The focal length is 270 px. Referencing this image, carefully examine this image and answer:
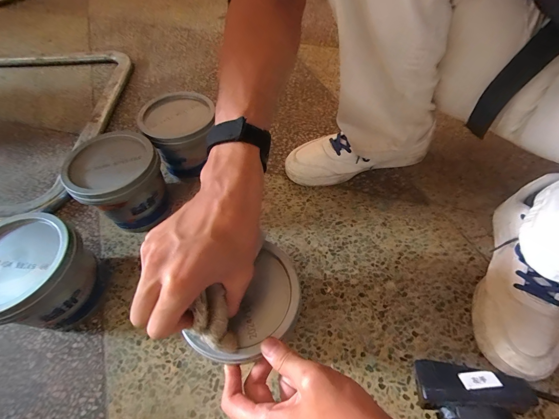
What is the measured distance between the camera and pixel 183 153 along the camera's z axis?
1.420ft

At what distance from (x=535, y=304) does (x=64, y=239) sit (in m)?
0.551

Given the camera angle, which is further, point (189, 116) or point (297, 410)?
point (189, 116)

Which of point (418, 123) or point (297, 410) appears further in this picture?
point (418, 123)

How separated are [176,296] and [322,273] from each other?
25.2cm

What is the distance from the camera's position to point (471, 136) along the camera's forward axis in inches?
21.72

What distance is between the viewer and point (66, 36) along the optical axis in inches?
33.06

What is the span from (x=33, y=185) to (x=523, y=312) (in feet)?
2.580

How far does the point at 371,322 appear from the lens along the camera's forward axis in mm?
362

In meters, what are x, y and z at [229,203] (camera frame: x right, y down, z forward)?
(-0.042, -0.005, 0.227)

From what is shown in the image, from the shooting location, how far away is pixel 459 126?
56.9 cm

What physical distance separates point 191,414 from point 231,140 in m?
0.307

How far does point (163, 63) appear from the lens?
2.441 feet

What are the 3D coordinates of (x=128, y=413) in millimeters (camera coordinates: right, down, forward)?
(-173, 233, 310)

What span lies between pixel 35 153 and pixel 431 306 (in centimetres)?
77.1

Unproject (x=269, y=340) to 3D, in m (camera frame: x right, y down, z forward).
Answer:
(-0.009, 0.118, 0.244)

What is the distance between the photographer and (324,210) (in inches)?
18.41

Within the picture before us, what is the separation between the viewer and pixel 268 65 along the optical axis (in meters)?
0.267

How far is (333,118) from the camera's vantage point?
61.3cm

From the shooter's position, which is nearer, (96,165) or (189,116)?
(96,165)

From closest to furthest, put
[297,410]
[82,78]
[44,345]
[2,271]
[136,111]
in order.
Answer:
1. [297,410]
2. [2,271]
3. [44,345]
4. [136,111]
5. [82,78]

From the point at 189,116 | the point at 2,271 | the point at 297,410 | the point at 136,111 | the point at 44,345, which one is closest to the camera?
the point at 297,410

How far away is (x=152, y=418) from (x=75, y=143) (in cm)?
54.0
